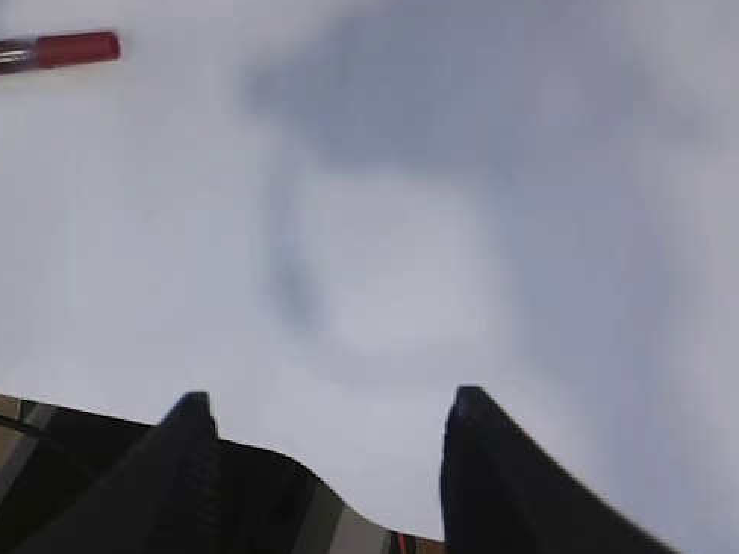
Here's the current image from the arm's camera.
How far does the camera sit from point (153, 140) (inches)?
13in or so.
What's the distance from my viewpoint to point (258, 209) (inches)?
The depth is 13in.
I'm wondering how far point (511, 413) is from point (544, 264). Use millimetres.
Best guess: 67mm.
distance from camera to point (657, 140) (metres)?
Roughly 0.31m from the viewpoint.
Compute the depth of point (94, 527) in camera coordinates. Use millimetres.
Point (94, 527) sits about 79mm away.
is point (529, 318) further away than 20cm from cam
yes
